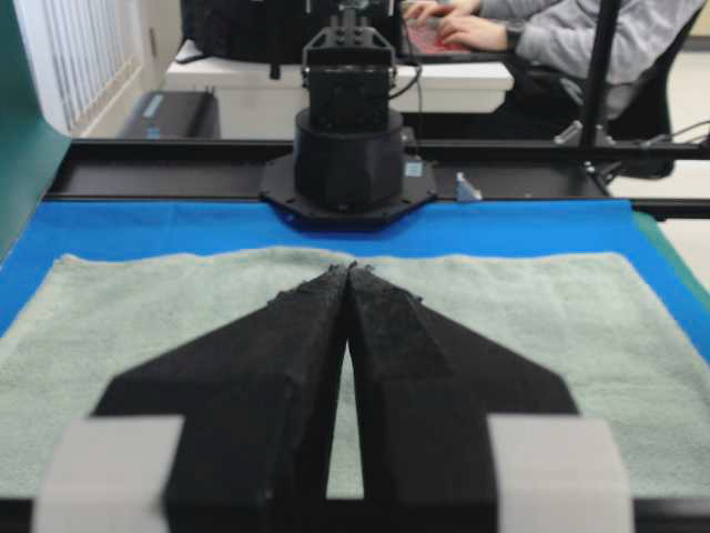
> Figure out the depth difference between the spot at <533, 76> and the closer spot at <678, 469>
Looks like 4.6 ft.
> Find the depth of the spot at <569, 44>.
Maybe 4.8 ft.
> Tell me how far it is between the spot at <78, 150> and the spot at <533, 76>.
About 3.3 ft apart.
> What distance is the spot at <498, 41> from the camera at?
I'd estimate 5.1 ft.
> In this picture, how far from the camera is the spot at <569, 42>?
Estimated at 4.8 ft.
